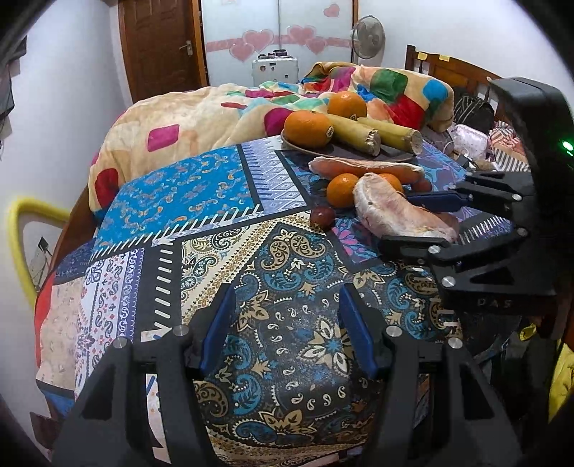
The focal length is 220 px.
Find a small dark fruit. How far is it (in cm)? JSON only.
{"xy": [321, 214], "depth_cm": 17.6}
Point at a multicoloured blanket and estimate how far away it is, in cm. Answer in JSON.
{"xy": [162, 130], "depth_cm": 47.1}
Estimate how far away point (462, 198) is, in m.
0.13
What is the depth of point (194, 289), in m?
0.14
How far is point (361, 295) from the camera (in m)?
0.13
